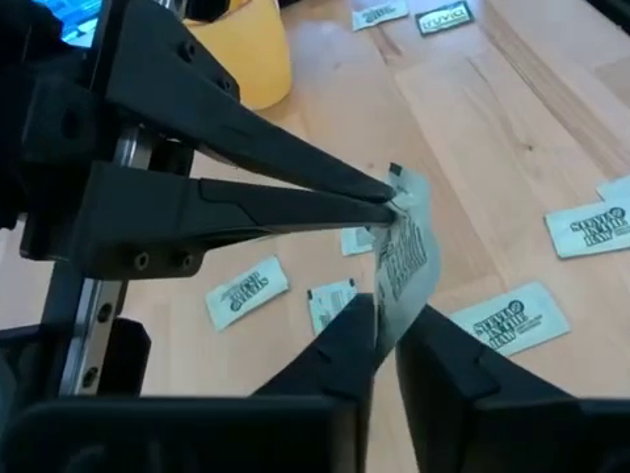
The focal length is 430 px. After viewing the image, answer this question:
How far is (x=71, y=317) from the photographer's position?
13.5cm

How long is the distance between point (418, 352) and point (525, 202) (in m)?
0.242

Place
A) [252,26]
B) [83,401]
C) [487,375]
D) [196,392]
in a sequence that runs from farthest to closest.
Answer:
[252,26]
[196,392]
[487,375]
[83,401]

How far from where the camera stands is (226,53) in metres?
0.377

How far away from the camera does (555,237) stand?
261mm

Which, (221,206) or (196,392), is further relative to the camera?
(196,392)

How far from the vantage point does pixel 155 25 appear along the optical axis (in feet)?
0.392

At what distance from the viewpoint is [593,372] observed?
215 mm

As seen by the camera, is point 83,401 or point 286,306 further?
point 286,306

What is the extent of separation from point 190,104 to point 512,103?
29.9 centimetres

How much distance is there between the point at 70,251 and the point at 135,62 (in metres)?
0.055

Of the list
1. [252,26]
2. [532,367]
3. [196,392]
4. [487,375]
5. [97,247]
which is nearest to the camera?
[487,375]

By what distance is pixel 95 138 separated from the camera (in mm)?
126

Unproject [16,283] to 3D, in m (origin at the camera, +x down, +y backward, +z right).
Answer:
(0.045, -0.430, -0.289)

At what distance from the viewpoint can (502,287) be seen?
10.15 inches

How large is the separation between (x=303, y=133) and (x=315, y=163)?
29.3cm

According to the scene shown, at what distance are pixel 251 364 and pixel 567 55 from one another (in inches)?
14.01

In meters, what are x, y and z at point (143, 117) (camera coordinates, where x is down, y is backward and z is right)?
(-0.032, -0.119, -0.046)

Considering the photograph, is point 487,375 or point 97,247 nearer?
point 487,375

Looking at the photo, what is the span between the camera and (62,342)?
13.3cm

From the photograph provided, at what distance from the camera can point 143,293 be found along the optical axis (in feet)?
1.189

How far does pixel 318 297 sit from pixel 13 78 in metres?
0.219

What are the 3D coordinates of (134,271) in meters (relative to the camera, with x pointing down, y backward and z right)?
(0.010, -0.128, -0.053)
